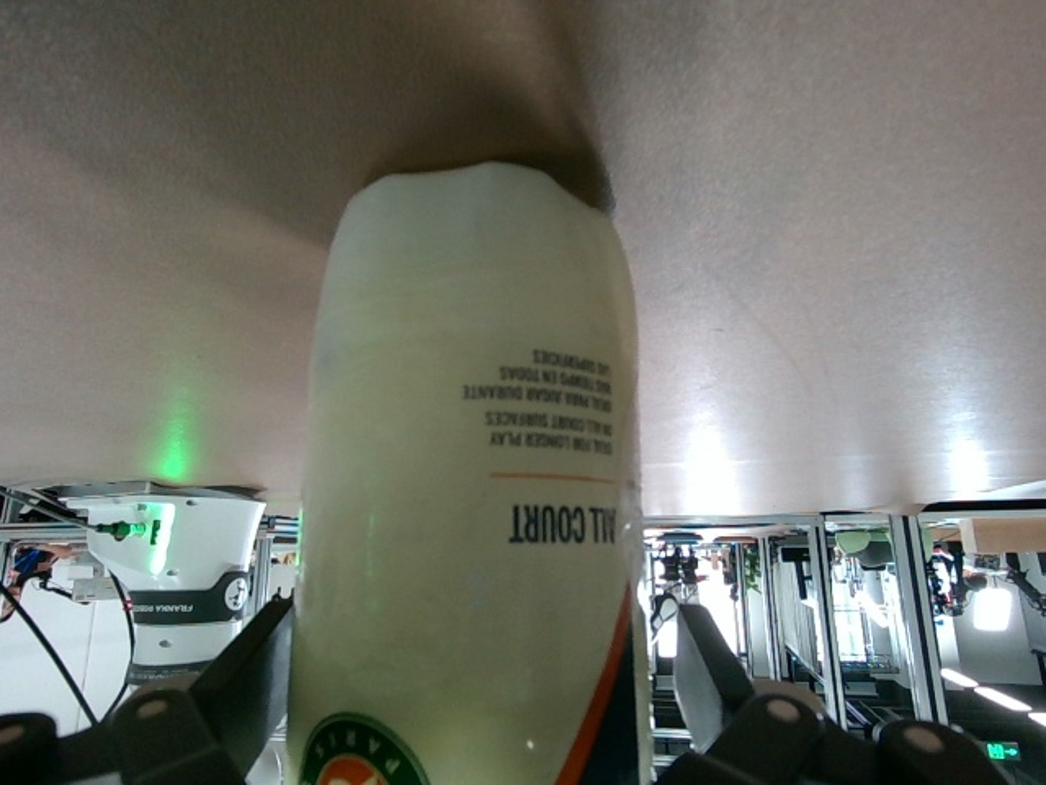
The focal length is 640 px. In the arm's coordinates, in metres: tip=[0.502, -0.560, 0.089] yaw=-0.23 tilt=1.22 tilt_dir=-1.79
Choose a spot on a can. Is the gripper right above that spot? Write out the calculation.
Can: at (474, 475)
Going straight down, the gripper lands at: (484, 285)
Gap right in the image: about 0.003 m
Gap up in the image: about 0.067 m, after correcting for the viewing angle (in raw pixels, the point is below the landing spot)
Image right, in the arm's axes = (cos(yaw), sin(yaw)) = (cos(-0.23), sin(-0.23)) = (0.974, -0.228)
Image up, in the arm's axes = (-sin(yaw), cos(yaw)) = (0.228, 0.974)
Move = gap right * image right + gap up * image up = 0.003 * (0.974, -0.228) + 0.067 * (0.228, 0.974) = (0.018, 0.065) m
New position = tip + move = (0.502, -0.560) + (0.018, 0.065) = (0.520, -0.495) m
Length of the move = sqrt(0.018^2 + 0.065^2) = 0.067 m
Lined up (within 0.02 m)? 0.067 >= 0.02, so no
